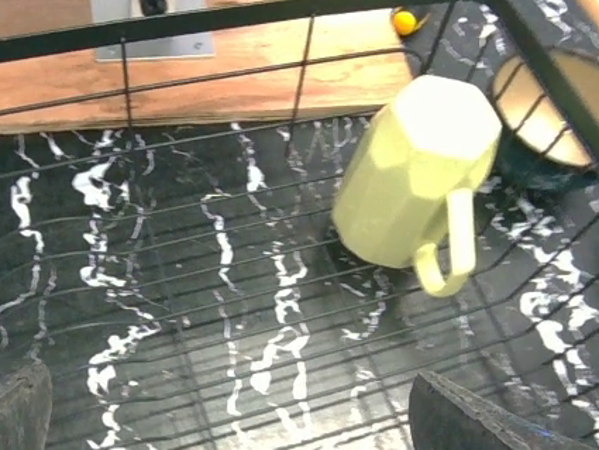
### which way to nudge the arm for the bowl at 570,172, left or right
right

### Would the bowl at 570,172 remain out ahead of the end effector after it moves 0.1 meters forward? Yes or no?
Yes.

